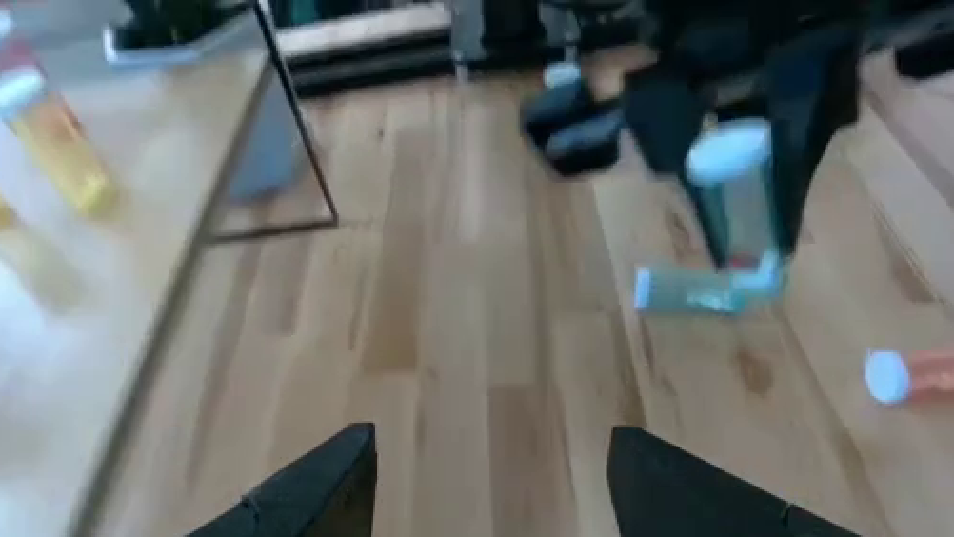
How far forward must the end effector still travel before its fingertips come level with the yellow bottle at (21, 101)? 188 mm
Is the pink bottle at (911, 377) less than 100 mm from where the fingers end? No
How should I move, left or right, to get my gripper in line with the yellow bottle at (21, 101)? Left
Is the yellow bottle at (21, 101) higher or lower than the gripper's aim point in the wrist camera, and by what distance? Up 65 mm
